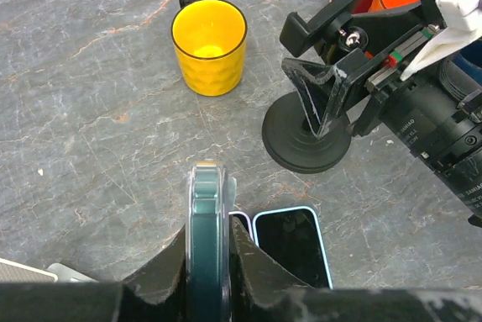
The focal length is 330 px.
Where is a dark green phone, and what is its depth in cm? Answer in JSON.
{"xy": [211, 224], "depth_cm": 9.0}
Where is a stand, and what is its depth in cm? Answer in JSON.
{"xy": [304, 151], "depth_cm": 39.9}
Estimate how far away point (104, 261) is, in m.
0.389
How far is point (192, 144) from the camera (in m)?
0.428
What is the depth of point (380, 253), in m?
0.378
